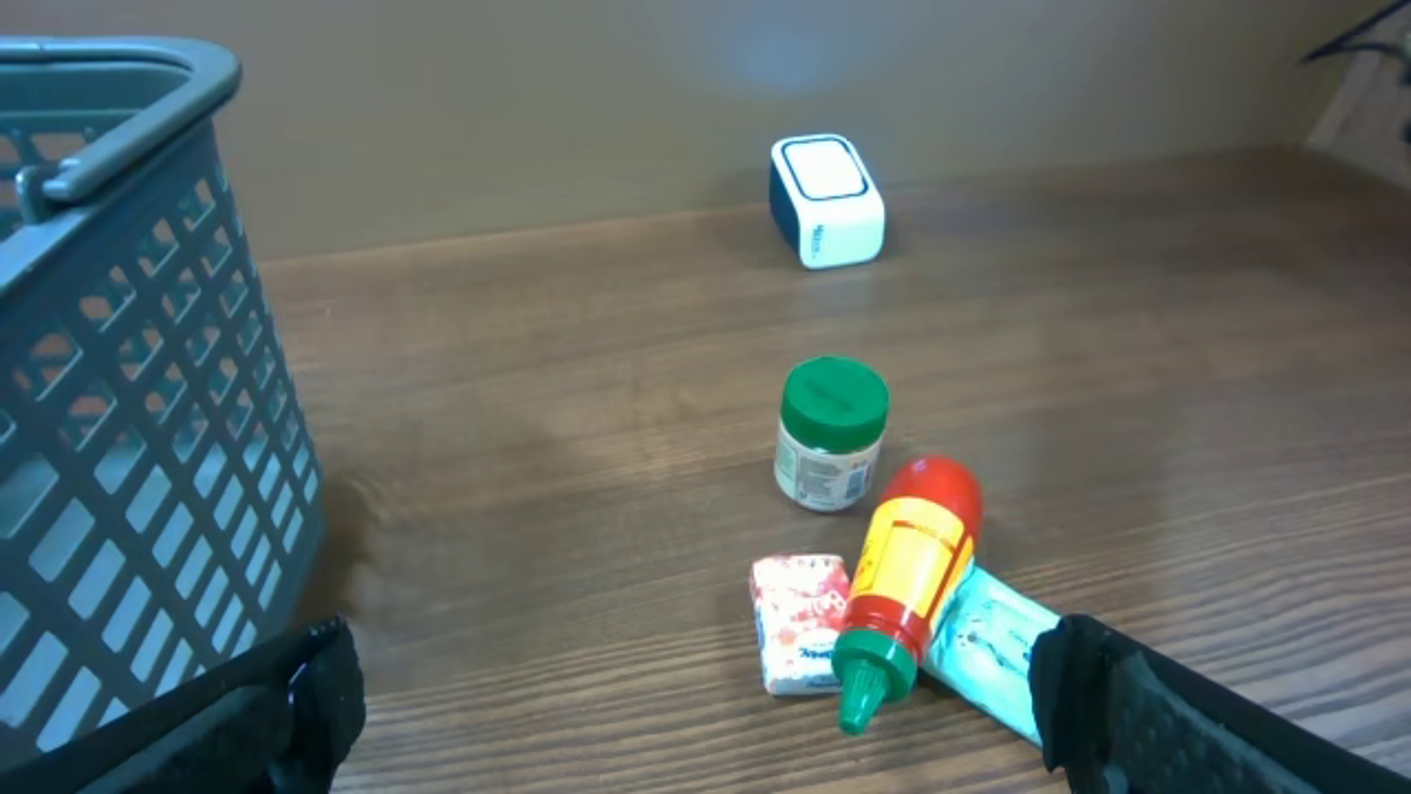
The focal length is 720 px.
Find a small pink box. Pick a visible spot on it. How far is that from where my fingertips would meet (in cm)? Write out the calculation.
Where the fingertips would meet: pixel (701, 652), depth ≈ 9.5 cm
Small pink box: pixel (796, 583), depth ≈ 41.1 cm
Ahead = object depth - fingertip depth = 41.1 - 9.5 = 31.6 cm
Right of the fingertips ≈ 5.2 cm
Down from the fingertips ≈ 7.2 cm
Straight-line distance = √(ahead² + right² + down²) = √(31.6² + 5.2² + 7.2²) = 32.8 cm
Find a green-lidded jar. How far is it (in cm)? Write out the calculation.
Pixel: (834, 404)
Opposite edges: (819, 510), (841, 357)
Size in the image = √((841 - 819)² + (510 - 357)²) = 155 px
True size ≈ 10.1 cm
Distance = focal length · true size / size in the image = 720 · 10.1 / 155 = 46.9 cm
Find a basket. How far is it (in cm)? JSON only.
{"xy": [159, 464], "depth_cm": 27.7}
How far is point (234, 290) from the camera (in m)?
0.336
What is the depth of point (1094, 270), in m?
0.708
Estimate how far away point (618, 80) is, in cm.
69.5
